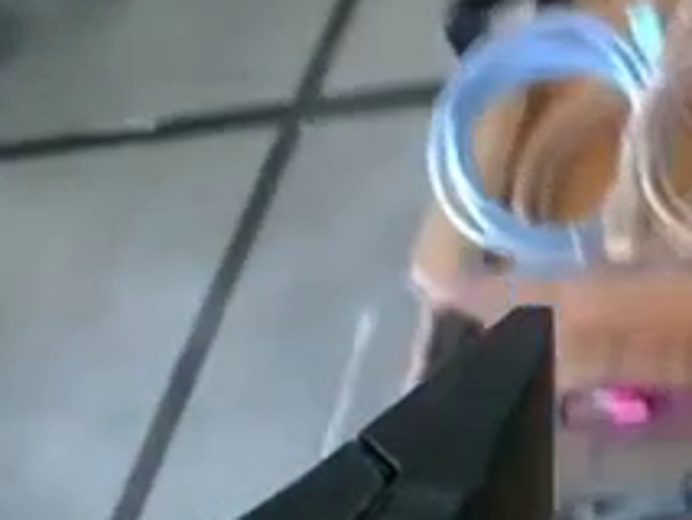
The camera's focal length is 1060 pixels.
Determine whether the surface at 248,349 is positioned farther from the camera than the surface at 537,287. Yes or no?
Yes.
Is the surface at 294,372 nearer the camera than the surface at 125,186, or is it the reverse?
The surface at 294,372.
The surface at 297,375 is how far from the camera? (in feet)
6.6 ft.
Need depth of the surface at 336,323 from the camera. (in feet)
6.7 ft.
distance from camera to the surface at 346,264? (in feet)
6.9 ft.
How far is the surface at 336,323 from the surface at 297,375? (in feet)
0.4 ft.
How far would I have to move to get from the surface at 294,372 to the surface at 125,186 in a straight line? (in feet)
3.1 ft.
